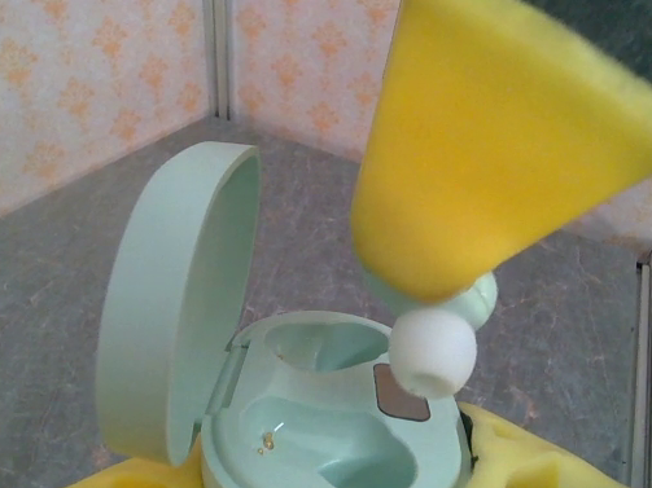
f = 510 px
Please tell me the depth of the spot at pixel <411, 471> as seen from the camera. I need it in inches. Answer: 2.6 inches from the camera.
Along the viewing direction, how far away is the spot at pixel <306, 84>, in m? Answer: 0.837 meters or so.
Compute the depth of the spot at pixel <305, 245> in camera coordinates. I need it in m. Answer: It's about 0.618 meters away.
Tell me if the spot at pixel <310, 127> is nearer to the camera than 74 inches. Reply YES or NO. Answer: YES.
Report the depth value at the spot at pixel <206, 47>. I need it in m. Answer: Roughly 0.854 meters from the viewpoint.
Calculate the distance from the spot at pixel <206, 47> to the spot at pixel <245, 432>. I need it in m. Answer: Roughly 0.881 meters.
